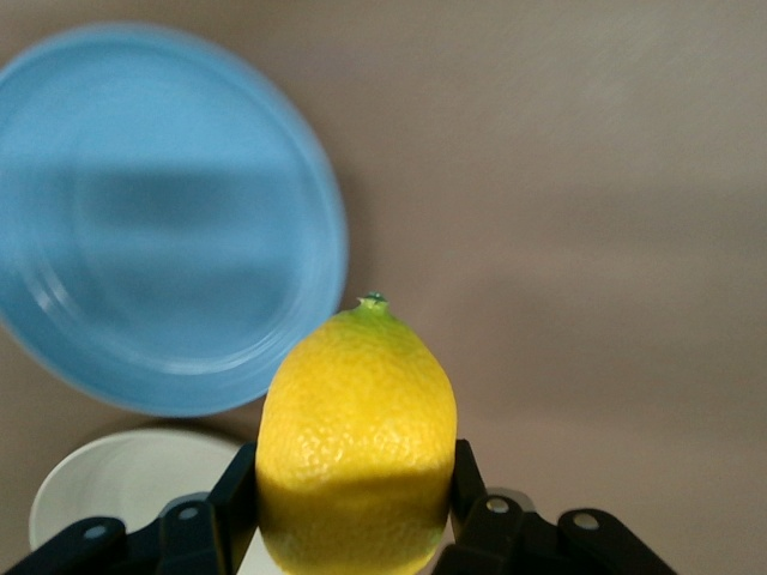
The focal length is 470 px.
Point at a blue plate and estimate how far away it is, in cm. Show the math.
Pixel: (174, 227)
Opposite edges: (173, 31), (173, 415)
Span in the image = 415 − 31 = 384 px
Actual span ≈ 19.9 cm
Depth = focal length × actual span ÷ span in the image = 470 × 19.9 ÷ 384 = 24.4 cm
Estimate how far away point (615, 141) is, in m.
0.226
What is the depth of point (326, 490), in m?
0.117
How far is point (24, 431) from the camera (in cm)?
30.0
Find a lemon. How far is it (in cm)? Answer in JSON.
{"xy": [355, 455], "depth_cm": 11.7}
